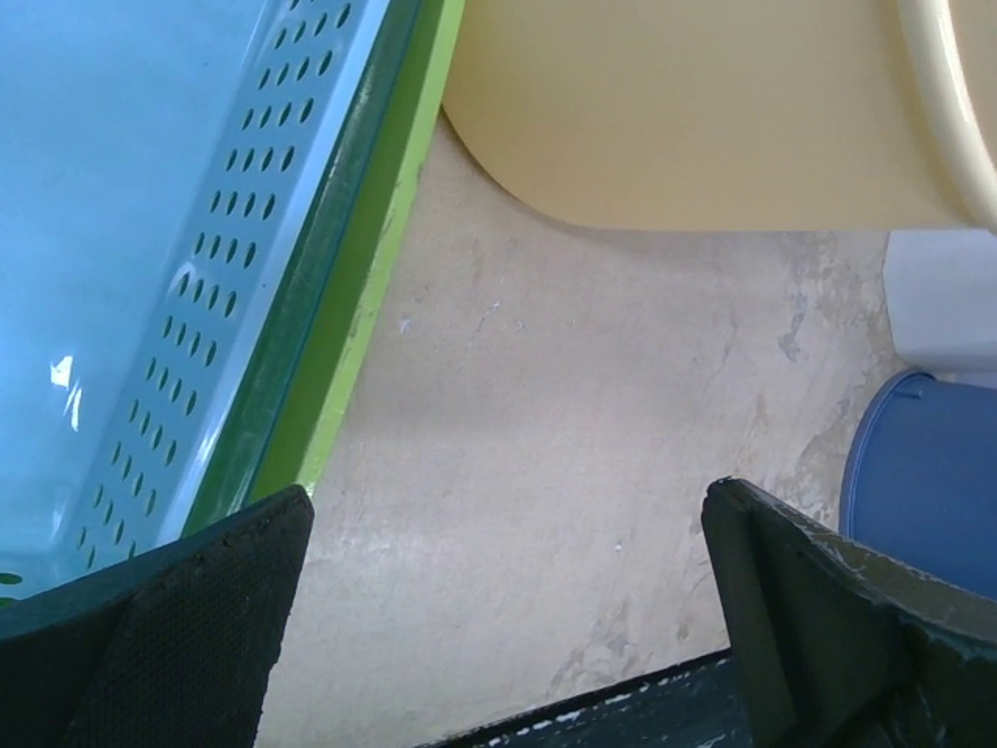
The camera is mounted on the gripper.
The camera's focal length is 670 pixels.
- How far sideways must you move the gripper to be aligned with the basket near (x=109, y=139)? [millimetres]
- It comes to 138 millimetres to the left.
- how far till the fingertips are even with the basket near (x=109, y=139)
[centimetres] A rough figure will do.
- 12 centimetres forward.
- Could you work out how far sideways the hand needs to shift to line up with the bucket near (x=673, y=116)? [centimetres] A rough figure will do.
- 5 centimetres to the right or so.
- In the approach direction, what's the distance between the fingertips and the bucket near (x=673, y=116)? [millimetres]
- Approx. 158 millimetres.
